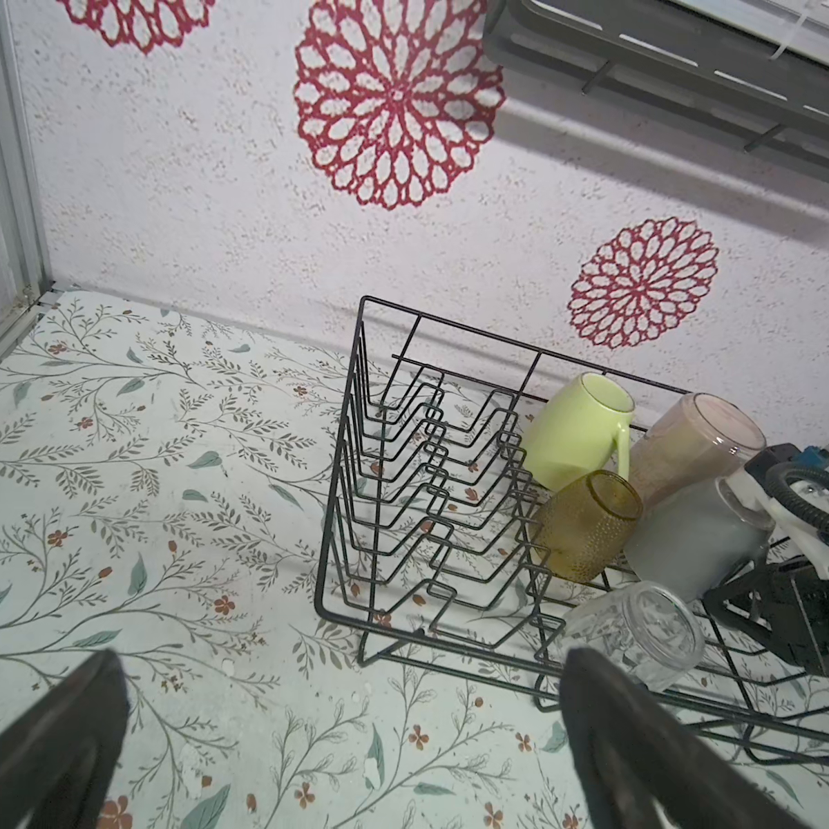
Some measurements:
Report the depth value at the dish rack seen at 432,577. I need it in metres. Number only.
0.41
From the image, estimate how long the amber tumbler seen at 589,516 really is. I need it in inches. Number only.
4
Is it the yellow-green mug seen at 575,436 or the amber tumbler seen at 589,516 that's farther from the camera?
yellow-green mug
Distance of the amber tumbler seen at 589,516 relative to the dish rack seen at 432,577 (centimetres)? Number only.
14
